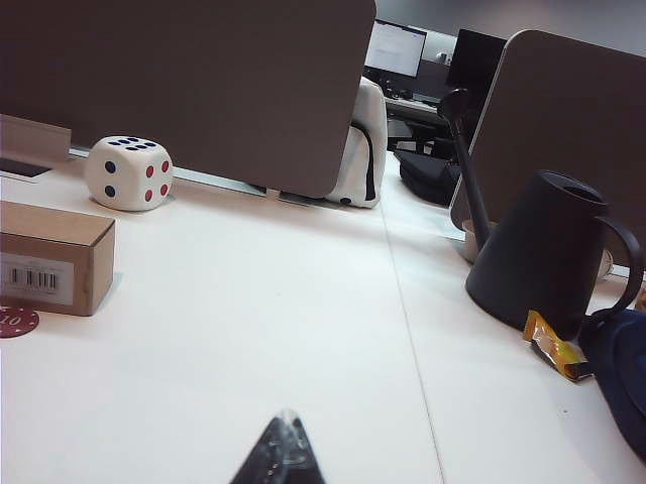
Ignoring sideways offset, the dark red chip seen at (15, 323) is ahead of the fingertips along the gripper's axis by 20.8 centimeters.
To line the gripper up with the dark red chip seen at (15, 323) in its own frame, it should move 24.3 centimeters left and 16.4 centimeters down.
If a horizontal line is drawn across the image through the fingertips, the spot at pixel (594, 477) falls below it.
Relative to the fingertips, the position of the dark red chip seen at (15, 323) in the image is higher.
